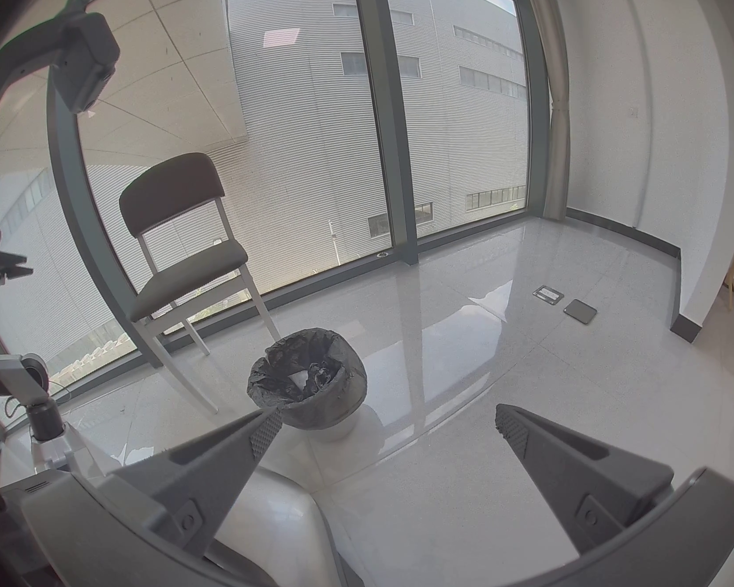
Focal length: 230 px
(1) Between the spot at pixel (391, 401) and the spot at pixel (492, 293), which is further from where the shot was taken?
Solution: I'd go with the spot at pixel (492, 293).
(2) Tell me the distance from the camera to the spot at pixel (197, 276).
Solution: Maybe 51.3 centimetres.
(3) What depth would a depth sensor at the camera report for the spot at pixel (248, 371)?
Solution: It's roughly 80.8 centimetres from the lens.
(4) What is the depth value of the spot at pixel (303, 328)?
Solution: Around 98.0 centimetres.
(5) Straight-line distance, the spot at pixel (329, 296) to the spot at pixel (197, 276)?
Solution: I get 69.6 centimetres.
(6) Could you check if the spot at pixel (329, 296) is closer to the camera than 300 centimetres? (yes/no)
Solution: Yes.
